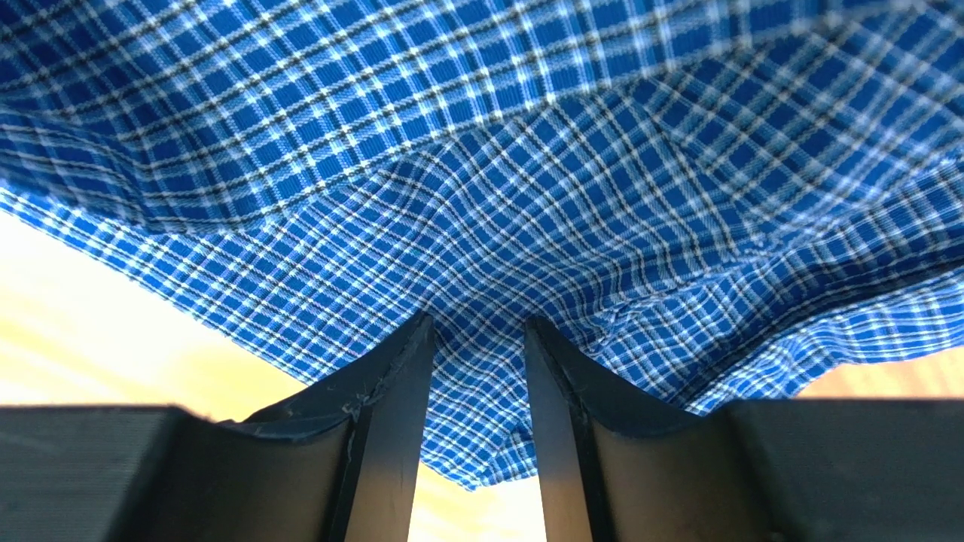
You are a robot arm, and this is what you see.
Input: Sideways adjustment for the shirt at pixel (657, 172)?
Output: Looks like 1.9 in to the right.
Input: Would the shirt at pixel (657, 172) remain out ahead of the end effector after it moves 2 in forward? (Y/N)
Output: N
